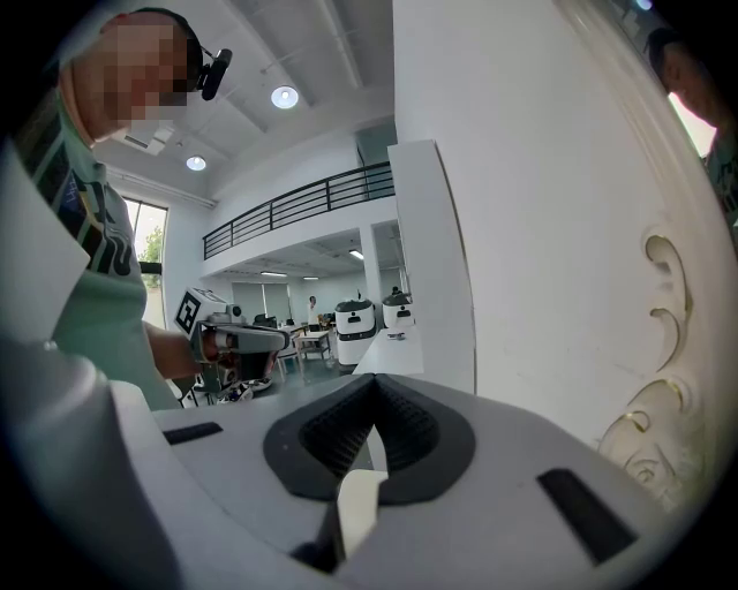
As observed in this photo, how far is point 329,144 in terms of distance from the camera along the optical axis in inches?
129.93

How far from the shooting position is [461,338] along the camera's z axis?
0.71 meters

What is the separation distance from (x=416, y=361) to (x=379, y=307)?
2.14 m

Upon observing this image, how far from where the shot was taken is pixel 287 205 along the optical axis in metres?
3.56

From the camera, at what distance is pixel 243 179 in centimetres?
383.2

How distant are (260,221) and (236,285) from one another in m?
3.09

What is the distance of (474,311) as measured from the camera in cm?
69.0

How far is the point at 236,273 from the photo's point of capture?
5.40 m

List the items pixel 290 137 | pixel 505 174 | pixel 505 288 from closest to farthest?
pixel 505 174 < pixel 505 288 < pixel 290 137

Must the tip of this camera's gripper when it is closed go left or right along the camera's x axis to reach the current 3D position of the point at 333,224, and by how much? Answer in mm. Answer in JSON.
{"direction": "left", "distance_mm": 711}

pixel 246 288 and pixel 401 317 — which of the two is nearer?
pixel 401 317

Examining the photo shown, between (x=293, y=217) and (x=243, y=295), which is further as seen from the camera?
(x=243, y=295)

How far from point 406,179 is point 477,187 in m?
0.39

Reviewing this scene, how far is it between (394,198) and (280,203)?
8.896ft

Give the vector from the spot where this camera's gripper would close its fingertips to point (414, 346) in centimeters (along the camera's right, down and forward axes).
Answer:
(29.5, 31.0, 100.8)

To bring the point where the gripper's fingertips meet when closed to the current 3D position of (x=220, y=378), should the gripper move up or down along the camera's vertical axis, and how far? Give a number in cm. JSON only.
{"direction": "down", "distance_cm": 7.9}

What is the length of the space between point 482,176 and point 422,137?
0.85 m

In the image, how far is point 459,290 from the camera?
70.8 centimetres

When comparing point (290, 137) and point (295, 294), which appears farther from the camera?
point (295, 294)

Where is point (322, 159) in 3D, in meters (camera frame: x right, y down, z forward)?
(-1.126, -3.043, 3.354)

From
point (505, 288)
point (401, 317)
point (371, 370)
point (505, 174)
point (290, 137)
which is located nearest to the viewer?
point (505, 174)

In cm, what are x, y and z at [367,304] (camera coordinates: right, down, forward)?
(-5.7, 17.7, 239.4)

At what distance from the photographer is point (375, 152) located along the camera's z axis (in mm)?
3579

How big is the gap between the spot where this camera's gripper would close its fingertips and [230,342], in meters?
0.21

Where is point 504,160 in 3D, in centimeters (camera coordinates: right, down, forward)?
(30.3, -29.9, 28.1)

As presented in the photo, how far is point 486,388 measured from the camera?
58.3 cm

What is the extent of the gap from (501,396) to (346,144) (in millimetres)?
4741
